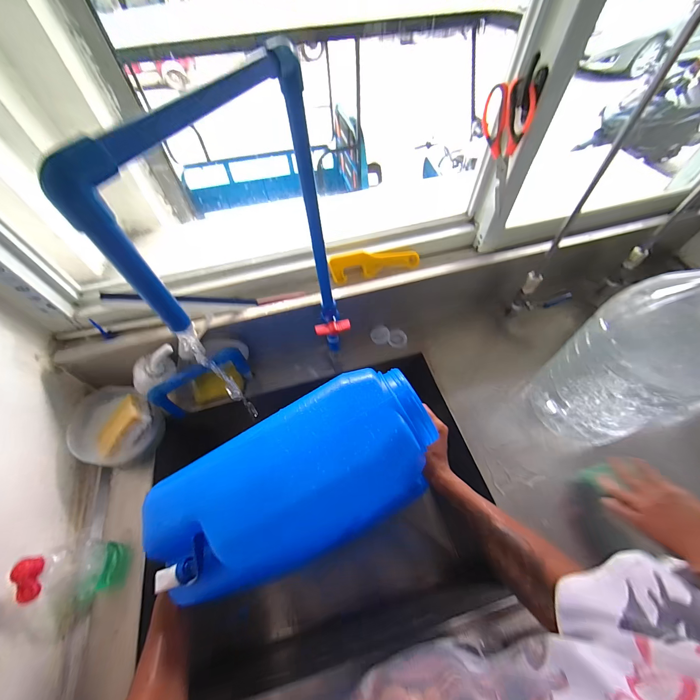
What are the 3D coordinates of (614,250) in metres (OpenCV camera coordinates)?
(0.653, -0.246, 0.749)

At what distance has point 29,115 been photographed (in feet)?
1.92

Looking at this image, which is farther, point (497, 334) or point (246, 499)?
point (497, 334)

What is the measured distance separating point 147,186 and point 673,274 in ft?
3.61

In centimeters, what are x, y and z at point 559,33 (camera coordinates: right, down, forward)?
(29.0, -43.9, 42.0)

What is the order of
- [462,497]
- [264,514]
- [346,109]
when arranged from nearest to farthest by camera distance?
[264,514] < [462,497] < [346,109]

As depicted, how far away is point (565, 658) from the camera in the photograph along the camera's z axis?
0.25m

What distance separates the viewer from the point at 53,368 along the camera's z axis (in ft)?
1.92

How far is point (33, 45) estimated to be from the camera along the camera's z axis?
54.8 centimetres

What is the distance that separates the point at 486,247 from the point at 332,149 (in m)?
2.29

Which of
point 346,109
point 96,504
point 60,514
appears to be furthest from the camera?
point 346,109

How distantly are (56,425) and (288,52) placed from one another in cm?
68.9

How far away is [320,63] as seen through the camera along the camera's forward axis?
2086 mm

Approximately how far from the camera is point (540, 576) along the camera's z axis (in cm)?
36.0

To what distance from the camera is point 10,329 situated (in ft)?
1.72

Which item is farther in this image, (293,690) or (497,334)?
(497,334)

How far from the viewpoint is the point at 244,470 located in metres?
0.39

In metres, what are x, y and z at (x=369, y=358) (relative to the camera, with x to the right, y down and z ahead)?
(0.048, 0.021, 0.729)

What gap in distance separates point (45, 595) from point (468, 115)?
3.03m

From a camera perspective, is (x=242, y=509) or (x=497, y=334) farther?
(x=497, y=334)

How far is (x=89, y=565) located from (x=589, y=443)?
0.87 meters

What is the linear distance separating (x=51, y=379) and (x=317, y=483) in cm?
57.5

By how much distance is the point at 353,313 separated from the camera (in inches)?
28.37
